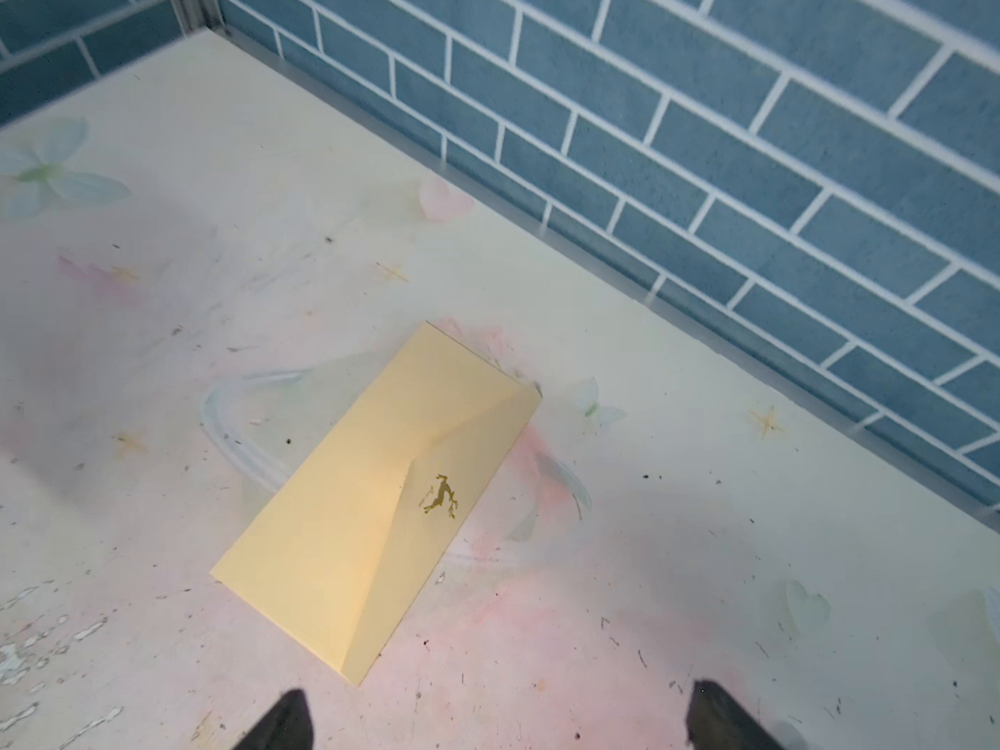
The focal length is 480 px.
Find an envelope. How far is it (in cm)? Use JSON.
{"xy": [329, 565], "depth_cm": 29.9}
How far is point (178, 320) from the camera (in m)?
0.353
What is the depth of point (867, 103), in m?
0.282
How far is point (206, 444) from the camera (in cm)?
31.8
